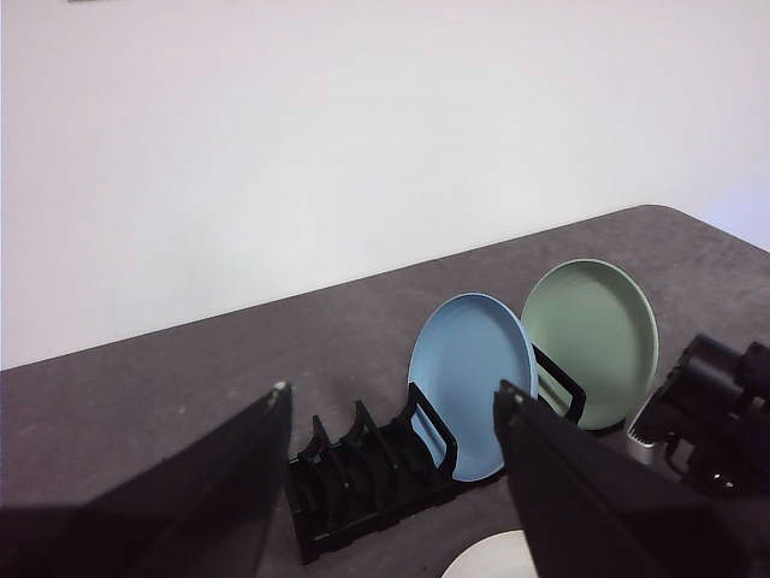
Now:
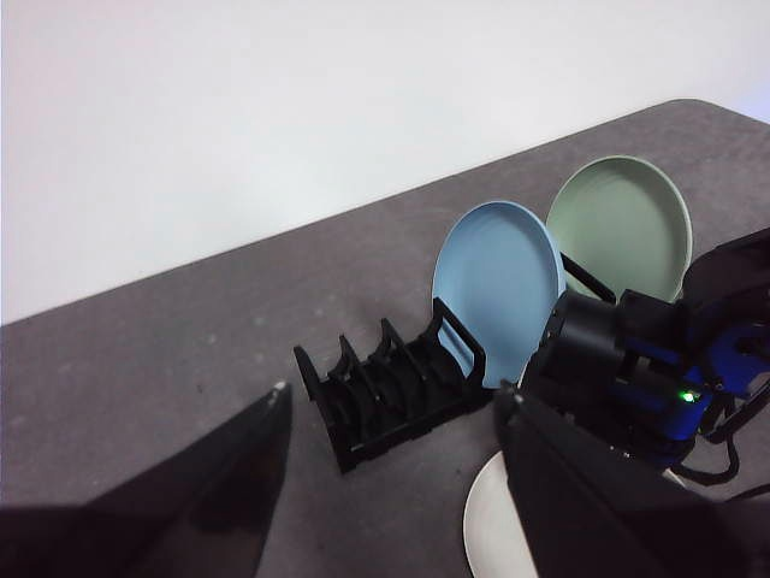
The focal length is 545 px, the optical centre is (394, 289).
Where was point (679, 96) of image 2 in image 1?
[648, 202]
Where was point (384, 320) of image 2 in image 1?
[358, 402]
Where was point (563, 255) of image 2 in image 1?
[536, 349]
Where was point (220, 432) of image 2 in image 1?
on the gripper
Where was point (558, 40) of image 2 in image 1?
[538, 145]
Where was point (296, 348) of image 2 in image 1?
hidden
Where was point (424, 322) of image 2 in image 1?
[398, 406]
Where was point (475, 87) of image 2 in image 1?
[460, 181]
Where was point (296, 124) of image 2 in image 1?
[287, 203]
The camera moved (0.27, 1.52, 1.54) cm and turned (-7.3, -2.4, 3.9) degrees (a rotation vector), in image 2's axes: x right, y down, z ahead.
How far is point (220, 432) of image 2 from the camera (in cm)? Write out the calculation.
Match in image 1: it moves with the camera, so can't triangulate
Estimated depth ≈ 10.3 cm
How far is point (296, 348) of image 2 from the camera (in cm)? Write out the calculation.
Match in image 1: hidden, so can't triangulate
Estimated depth ≈ 58.6 cm
